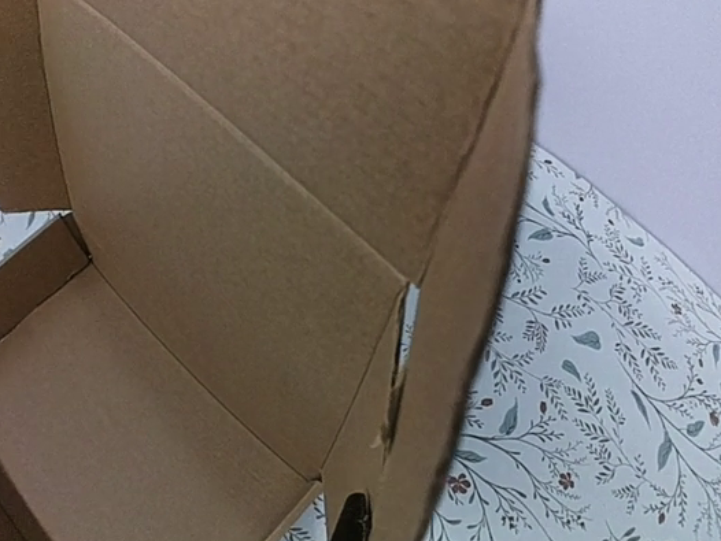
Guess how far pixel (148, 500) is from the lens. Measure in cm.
The camera is 25.7cm from pixel (148, 500).
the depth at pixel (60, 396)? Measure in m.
I'd estimate 0.278m.
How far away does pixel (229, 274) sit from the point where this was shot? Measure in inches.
Somewhere near 7.2in.
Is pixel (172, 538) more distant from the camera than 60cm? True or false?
false
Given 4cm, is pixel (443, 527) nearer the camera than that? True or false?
false
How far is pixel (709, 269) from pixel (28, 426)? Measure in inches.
Close to 27.0in.
